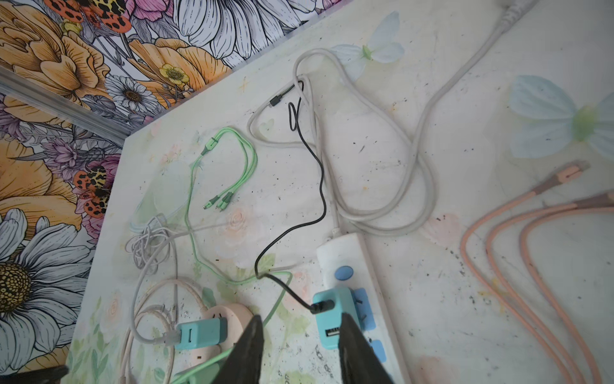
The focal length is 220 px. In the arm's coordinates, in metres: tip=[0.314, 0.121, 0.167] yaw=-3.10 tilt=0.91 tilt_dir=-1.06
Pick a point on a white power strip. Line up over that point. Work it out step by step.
White power strip: at (344, 260)
Where the gripper would land: (370, 300)
Gap right in the picture ≈ -0.024 m
Gap up in the picture ≈ 0.035 m
Picture right, in the arm's axes = (cos(yaw), sin(yaw)) = (cos(-3.10), sin(-3.10)) = (-0.999, -0.042)
Picture up, in the arm's axes = (-sin(yaw), cos(yaw)) = (0.042, -0.999)
Move = gap right · picture right + gap up · picture up = -0.024 · (-0.999, -0.042) + 0.035 · (0.042, -0.999) = (0.025, -0.034) m
New position = tip + move = (0.314, 0.121) + (0.025, -0.034) = (0.339, 0.087) m
Length of the move = √(0.025² + (-0.034)²) = 0.042 m
Lined up to begin with (within 0.02 m)? 0.042 ≥ 0.02, so no
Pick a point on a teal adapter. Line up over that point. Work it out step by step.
Teal adapter: at (205, 332)
Where the gripper would land: (370, 300)
Gap right in the picture ≈ -0.183 m
Gap up in the picture ≈ -0.036 m
Picture right, in the arm's axes = (cos(yaw), sin(yaw)) = (cos(-3.10), sin(-3.10)) = (-0.999, -0.042)
Picture up, in the arm's axes = (-sin(yaw), cos(yaw)) = (0.042, -0.999)
Move = gap right · picture right + gap up · picture up = -0.183 · (-0.999, -0.042) + (-0.036) · (0.042, -0.999) = (0.181, 0.044) m
New position = tip + move = (0.314, 0.121) + (0.181, 0.044) = (0.495, 0.165) m
Length of the move = √(0.181² + 0.044²) = 0.186 m
Lined up to begin with (within 0.02 m)? 0.186 ≥ 0.02, so no
